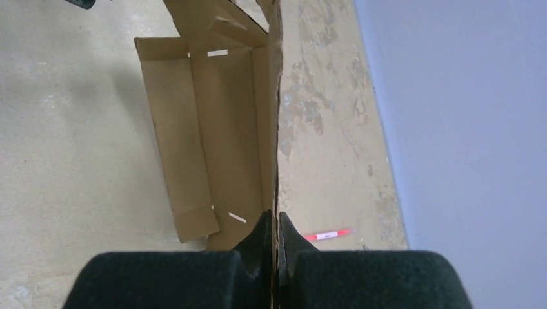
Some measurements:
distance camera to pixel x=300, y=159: 0.453 meters
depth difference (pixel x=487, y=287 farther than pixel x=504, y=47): 0.109 meters
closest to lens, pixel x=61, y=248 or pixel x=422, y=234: Pixel x=61, y=248
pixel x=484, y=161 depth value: 0.503 meters
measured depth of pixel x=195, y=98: 0.283 meters
